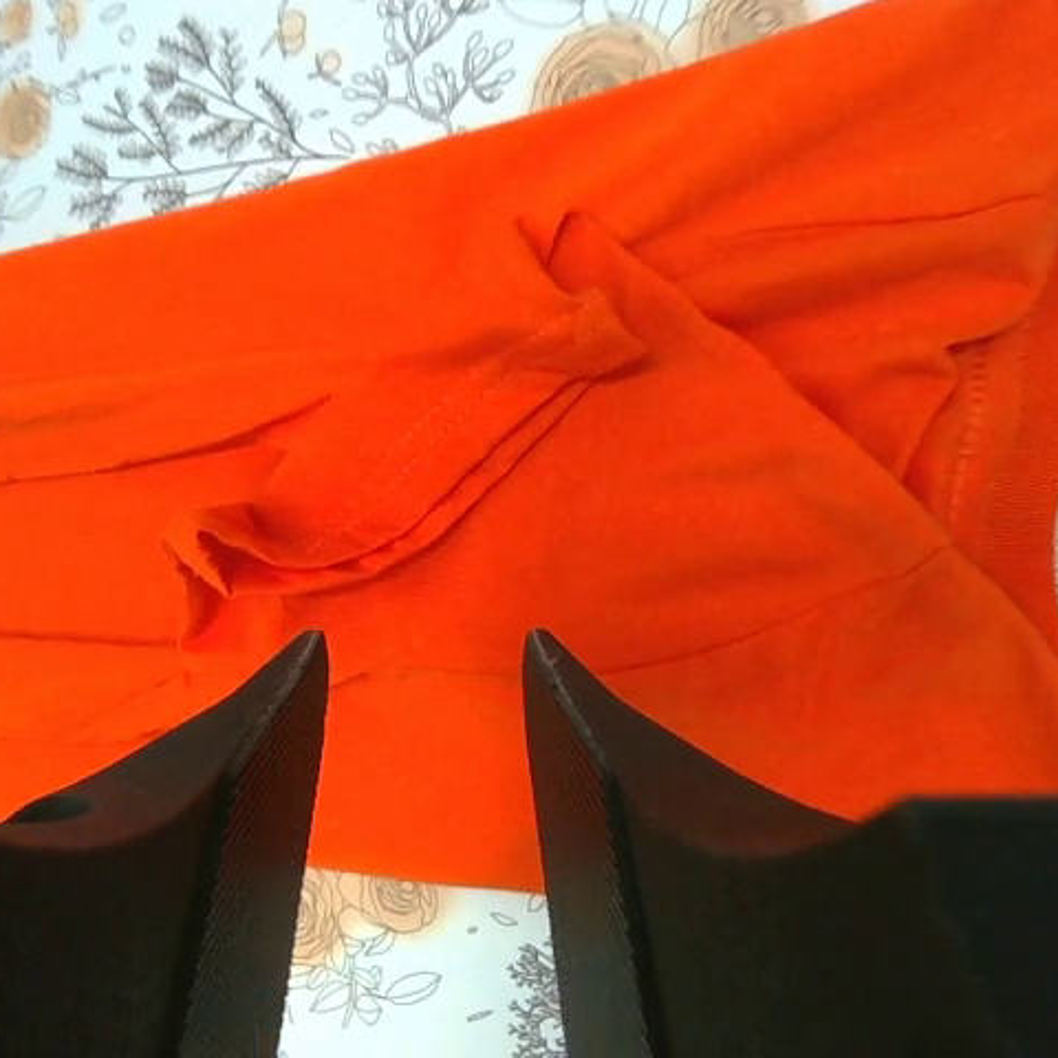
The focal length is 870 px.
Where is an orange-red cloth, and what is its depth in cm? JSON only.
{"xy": [691, 373], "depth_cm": 21.8}
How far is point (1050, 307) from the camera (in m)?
0.190
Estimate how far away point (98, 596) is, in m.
0.306
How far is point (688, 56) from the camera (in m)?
0.229
